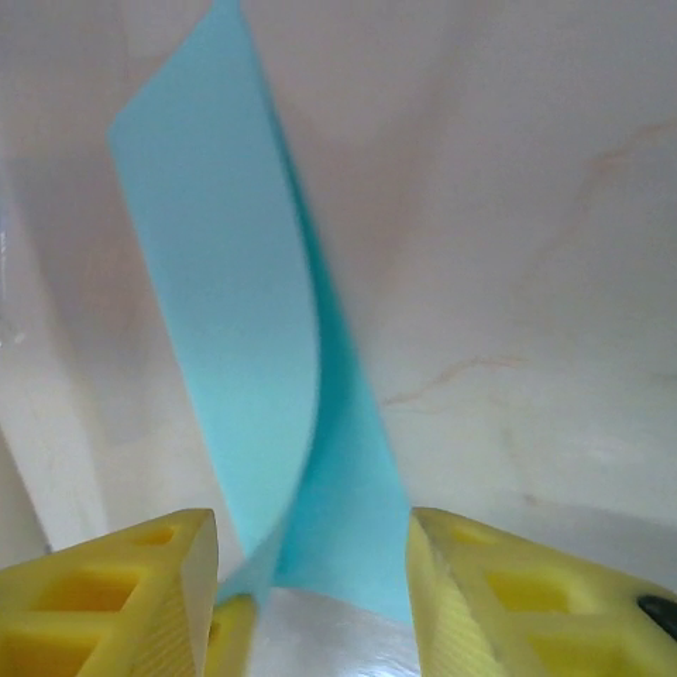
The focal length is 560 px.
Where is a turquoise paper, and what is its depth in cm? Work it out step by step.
Location: (258, 334)
Opposite edges: (189, 38), (326, 594)
Span in pixels = sqrt((326 - 189)^2 + (594 - 38)^2) = 573 px
Physical span ≈ 19.9 cm
Depth = focal length * physical span / span in pixels = 560 * 19.9 / 573 = 19.4 cm
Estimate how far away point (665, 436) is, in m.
0.102
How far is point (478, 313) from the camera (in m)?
0.122
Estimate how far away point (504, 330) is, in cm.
11.9
